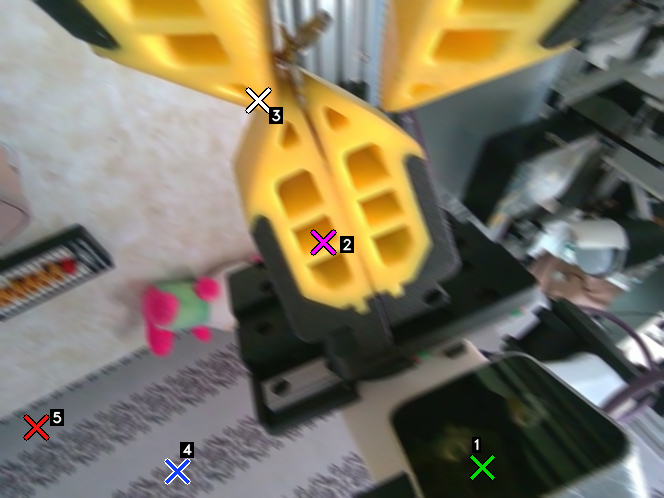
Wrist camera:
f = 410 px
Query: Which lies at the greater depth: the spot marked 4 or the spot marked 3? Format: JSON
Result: {"value": "spot marked 4"}
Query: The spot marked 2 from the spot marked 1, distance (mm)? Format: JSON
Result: {"value_mm": 65}
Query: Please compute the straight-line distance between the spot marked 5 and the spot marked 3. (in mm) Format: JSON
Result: {"value_mm": 825}
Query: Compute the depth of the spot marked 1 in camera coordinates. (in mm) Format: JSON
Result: {"value_mm": 88}
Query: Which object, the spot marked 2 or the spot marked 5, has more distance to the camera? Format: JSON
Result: {"value": "spot marked 5"}
